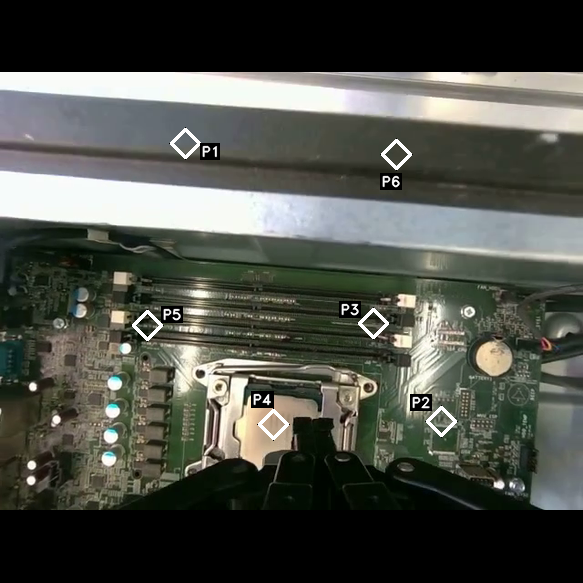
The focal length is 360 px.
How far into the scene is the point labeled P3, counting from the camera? 199 millimeters
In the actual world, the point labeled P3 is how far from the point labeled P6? 155 millimeters
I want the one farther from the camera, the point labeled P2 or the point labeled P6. the point labeled P2
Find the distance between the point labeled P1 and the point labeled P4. 169 millimeters
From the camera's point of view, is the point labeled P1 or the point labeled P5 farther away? the point labeled P5
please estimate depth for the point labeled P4 194 millimeters
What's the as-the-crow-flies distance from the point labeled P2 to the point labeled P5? 172 millimeters
